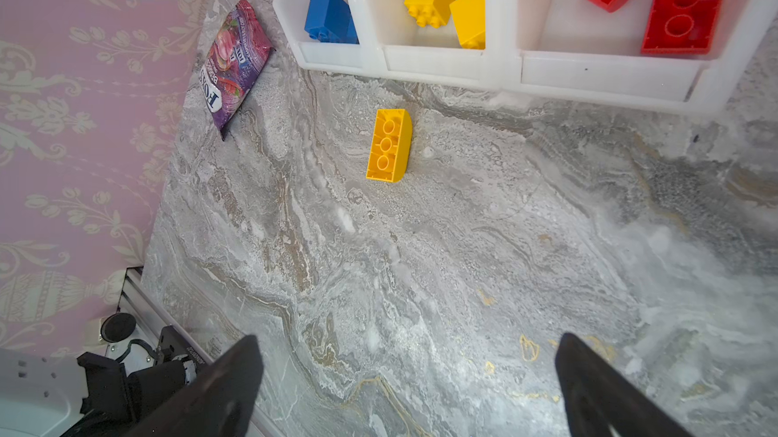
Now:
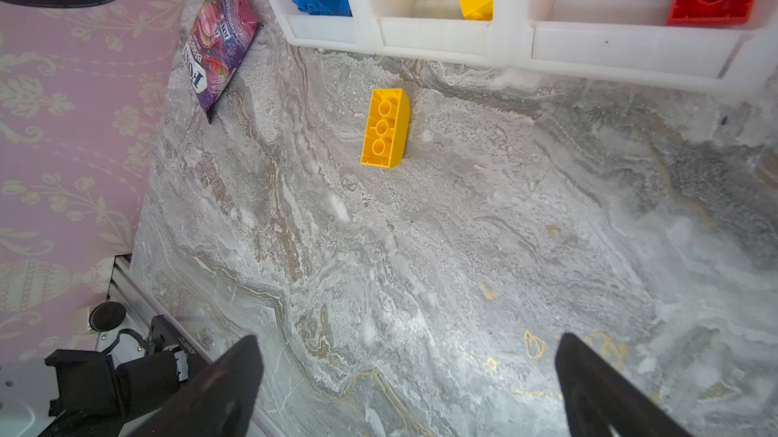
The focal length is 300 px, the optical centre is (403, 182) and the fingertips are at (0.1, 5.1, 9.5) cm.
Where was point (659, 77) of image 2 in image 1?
[633, 100]
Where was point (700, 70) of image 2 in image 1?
[668, 94]
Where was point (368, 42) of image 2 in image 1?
[374, 67]
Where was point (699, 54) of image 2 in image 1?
[666, 81]
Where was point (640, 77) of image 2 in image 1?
[617, 100]
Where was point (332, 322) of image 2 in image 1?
[337, 330]
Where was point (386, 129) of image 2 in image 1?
[390, 146]
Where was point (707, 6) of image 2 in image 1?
[674, 38]
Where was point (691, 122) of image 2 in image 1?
[667, 140]
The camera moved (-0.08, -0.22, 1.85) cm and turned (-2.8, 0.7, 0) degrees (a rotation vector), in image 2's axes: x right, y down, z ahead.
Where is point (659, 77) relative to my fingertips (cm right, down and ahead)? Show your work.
Same point in image 1: (633, 100)
Lens distortion: small
With the camera's turn undone = (633, 100) rotated by (2.8, -0.7, 0) degrees = (631, 85)
Shift in x = 631 - 659 = -28 px
Pixels from centre = 631 - 403 = 228 px
Depth = (focal length * move right - pixels from centre * move ahead) / shift = (300 * (-0.08) - 228 * 1.85) / (-28) = (-24 - 421.8) / (-28) = -445.8 / (-28) = 15.9 cm
Right of the camera: about 13.6 cm
Down from the camera: about -5.2 cm
From the fingertips = (right, down, depth) - fingertips = (13.6, -5.2, 15.9) - (0.1, 5.1, 9.5) = (13.5, -10.3, 6.4) cm
If I closed now, would that point be between the fingertips? no
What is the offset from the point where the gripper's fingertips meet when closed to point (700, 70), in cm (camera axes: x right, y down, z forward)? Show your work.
Same point in image 1: (668, 94)
Lens distortion: small
With the camera's turn undone = (668, 94) rotated by (2.8, -0.7, 0) degrees = (666, 79)
Shift in x = 666 - 700 = -34 px
Pixels from centre = 666 - 403 = 263 px
Depth = (focal length * move right - pixels from centre * move ahead) / shift = (300 * (-0.08) - 263 * 1.85) / (-34) = (-24 - 486.55) / (-34) = -510.55 / (-34) = 15.0 cm
Right of the camera: about 14.9 cm
Down from the camera: about -5.2 cm
From the fingertips = (right, down, depth) - fingertips = (14.9, -5.2, 15.0) - (0.1, 5.1, 9.5) = (14.8, -10.3, 5.5) cm
If I closed now, would that point be between the fingertips? no
